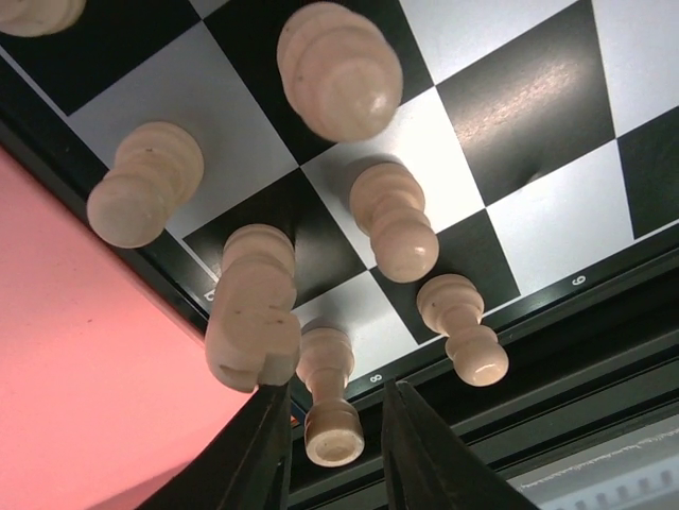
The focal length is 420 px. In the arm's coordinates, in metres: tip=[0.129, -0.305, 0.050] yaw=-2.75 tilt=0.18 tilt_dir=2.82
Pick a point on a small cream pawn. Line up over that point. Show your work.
Small cream pawn: at (449, 302)
Spot straight below the gripper: (338, 407)
Gap right in the picture ≈ 0.029 m
Gap up in the picture ≈ 0.016 m
Picture right, in the arm's axes = (cos(yaw), sin(yaw)) = (cos(-2.75), sin(-2.75)) = (-0.924, -0.382)
Picture up, in the arm's axes = (-sin(yaw), cos(yaw)) = (0.382, -0.924)
Move = gap right * picture right + gap up * picture up = 0.029 * (-0.924, -0.382) + 0.016 * (0.382, -0.924) = (-0.021, -0.026) m
New position = tip + move = (0.129, -0.305) + (-0.021, -0.026) = (0.108, -0.331) m
Distance to move = sqrt((-0.021)^2 + (-0.026)^2) = 0.033 m
Lined up before the move (within 0.02 m)? 0.033 >= 0.02, so no
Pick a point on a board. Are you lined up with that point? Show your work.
Board: at (534, 130)
Spot straight below the gripper: (338, 407)
Gap right in the picture ≈ 0.045 m
Gap up in the picture ≈ 0.056 m
Picture right, in the arm's axes = (cos(yaw), sin(yaw)) = (cos(-2.75), sin(-2.75)) = (-0.924, -0.382)
Picture up, in the arm's axes = (-sin(yaw), cos(yaw)) = (0.382, -0.924)
Move = gap right * picture right + gap up * picture up = 0.045 * (-0.924, -0.382) + 0.056 * (0.382, -0.924) = (-0.020, -0.069) m
New position = tip + move = (0.129, -0.305) + (-0.020, -0.069) = (0.109, -0.374) m
Distance to move = sqrt((-0.020)^2 + (-0.069)^2) = 0.072 m
Lined up (within 0.02 m)? 0.072 >= 0.02, so no
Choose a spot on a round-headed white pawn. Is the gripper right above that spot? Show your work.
Round-headed white pawn: at (154, 175)
Spot straight below the gripper: (338, 407)
Gap right in the picture ≈ -0.030 m
Gap up in the picture ≈ 0.056 m
Picture right, in the arm's axes = (cos(yaw), sin(yaw)) = (cos(-2.75), sin(-2.75)) = (-0.924, -0.382)
Picture up, in the arm's axes = (-sin(yaw), cos(yaw)) = (0.382, -0.924)
Move = gap right * picture right + gap up * picture up = -0.030 * (-0.924, -0.382) + 0.056 * (0.382, -0.924) = (0.049, -0.040) m
New position = tip + move = (0.129, -0.305) + (0.049, -0.040) = (0.178, -0.345) m
Distance to move = sqrt(0.049^2 + (-0.040)^2) = 0.063 m
Lined up (within 0.02 m)? 0.063 >= 0.02, so no
